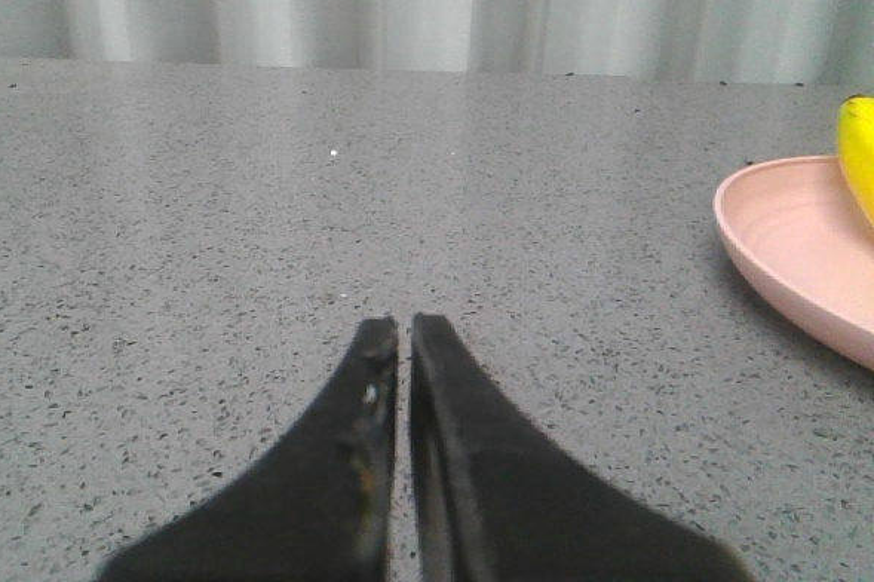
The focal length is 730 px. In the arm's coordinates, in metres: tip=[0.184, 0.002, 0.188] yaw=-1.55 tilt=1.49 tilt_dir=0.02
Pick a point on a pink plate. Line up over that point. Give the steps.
Pink plate: at (796, 233)
Going straight down, the gripper lands: below the image
Error right in the image ≈ 0.193 m
Error up in the image ≈ 0.212 m
Image right, in the arm's axes = (cos(yaw), sin(yaw)) = (cos(-1.55), sin(-1.55)) = (0.021, -1.000)
Image up, in the arm's axes = (-sin(yaw), cos(yaw)) = (1.000, 0.021)
Move = error right * image right + error up * image up = 0.193 * (0.021, -1.000) + 0.212 * (1.000, 0.021) = (0.216, -0.189) m
Goal = tip + move = (0.184, 0.002) + (0.216, -0.189) = (0.400, -0.187) m
Distance to move = sqrt(0.216^2 + (-0.189)^2) = 0.287 m
Already lined up (within 0.02 m)? 0.287 >= 0.02, so no
